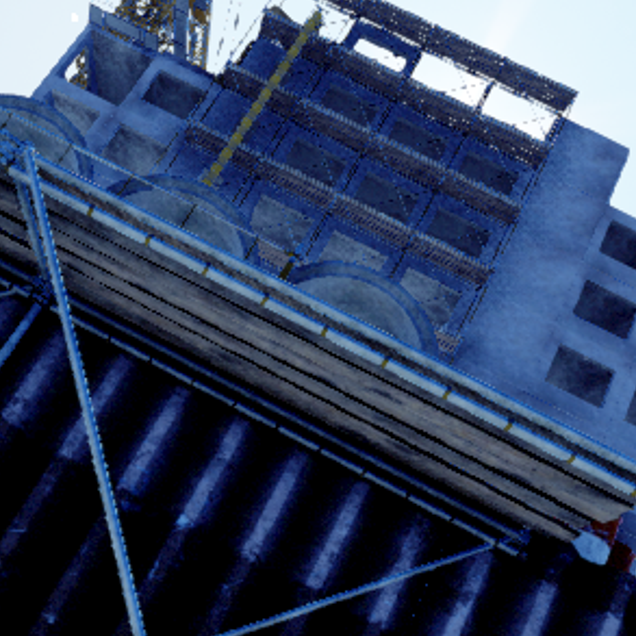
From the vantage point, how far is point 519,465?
14.2ft

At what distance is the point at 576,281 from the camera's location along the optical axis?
37478 mm

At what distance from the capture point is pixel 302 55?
1594 inches

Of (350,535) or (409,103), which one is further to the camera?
(409,103)

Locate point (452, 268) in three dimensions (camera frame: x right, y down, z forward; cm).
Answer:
(615, -206, 3553)

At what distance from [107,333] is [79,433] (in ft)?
2.54

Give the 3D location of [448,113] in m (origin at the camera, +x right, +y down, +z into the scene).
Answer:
(6.25, -9.89, 39.65)

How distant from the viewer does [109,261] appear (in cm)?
447

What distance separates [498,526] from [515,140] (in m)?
36.6

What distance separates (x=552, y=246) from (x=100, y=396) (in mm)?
35827

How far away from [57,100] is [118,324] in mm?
36804

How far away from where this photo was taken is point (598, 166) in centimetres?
4121

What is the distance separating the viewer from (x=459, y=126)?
131 feet

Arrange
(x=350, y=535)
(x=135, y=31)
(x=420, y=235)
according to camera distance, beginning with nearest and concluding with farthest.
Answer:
(x=350, y=535)
(x=420, y=235)
(x=135, y=31)

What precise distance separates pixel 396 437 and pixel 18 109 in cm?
477

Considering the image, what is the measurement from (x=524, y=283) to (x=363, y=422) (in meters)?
33.5

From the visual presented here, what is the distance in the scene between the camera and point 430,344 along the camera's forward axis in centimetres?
639

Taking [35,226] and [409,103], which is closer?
[35,226]

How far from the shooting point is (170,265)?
4195 mm

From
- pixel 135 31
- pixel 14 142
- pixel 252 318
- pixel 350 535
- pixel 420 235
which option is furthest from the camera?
pixel 135 31

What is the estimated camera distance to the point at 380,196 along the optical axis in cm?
3972

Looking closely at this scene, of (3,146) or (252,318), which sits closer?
(3,146)

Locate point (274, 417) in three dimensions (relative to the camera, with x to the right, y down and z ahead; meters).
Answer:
(-0.34, 0.77, 5.31)
